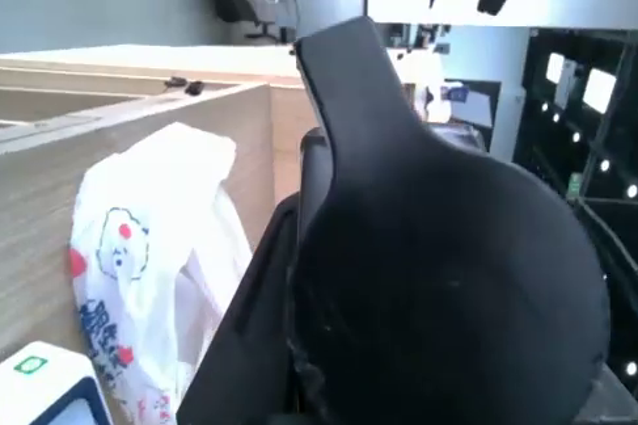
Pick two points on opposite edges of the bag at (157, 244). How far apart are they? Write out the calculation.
Actual size ≈ 27.0 cm
Edges: (109, 389), (196, 130)
Size in pixels = √((196 − 109)² + (389 − 130)²) = 273 px
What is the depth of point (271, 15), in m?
2.038
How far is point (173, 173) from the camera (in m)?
0.377
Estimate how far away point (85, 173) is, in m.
0.373
